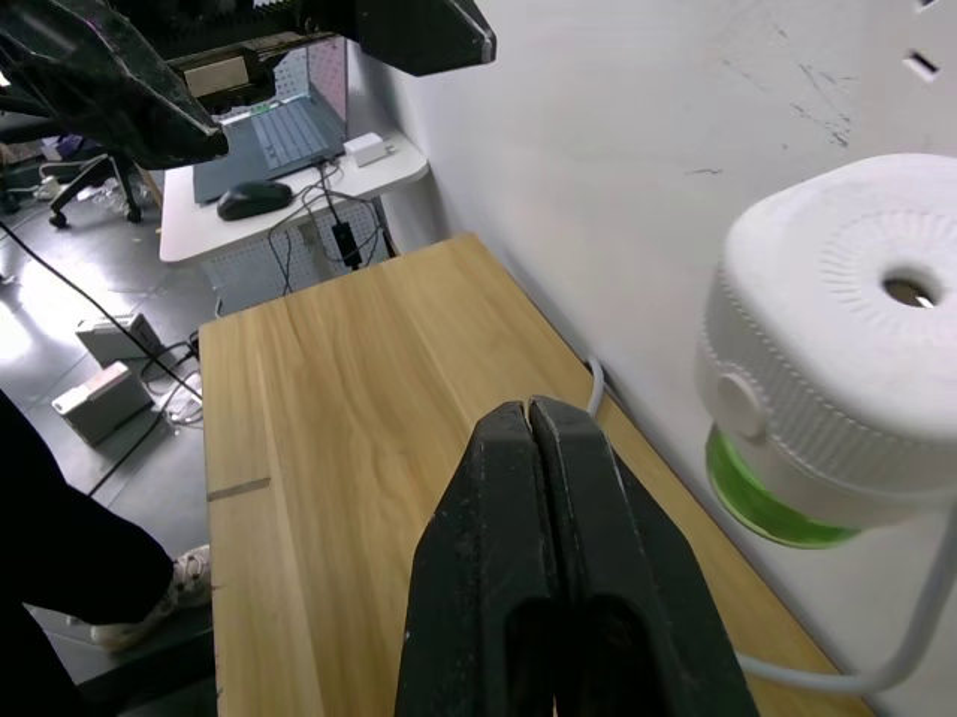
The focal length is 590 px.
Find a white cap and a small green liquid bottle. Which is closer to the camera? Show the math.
White cap: pixel (829, 377), depth ~ 9.0 cm
Small green liquid bottle: pixel (739, 489), depth ~ 13.3 cm
Compare the depths: 9.0 < 13.3
Closer to the camera: white cap
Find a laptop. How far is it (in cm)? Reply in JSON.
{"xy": [296, 133], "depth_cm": 95.5}
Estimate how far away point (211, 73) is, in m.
0.156
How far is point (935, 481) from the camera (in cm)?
9.0
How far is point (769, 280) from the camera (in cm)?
10.0
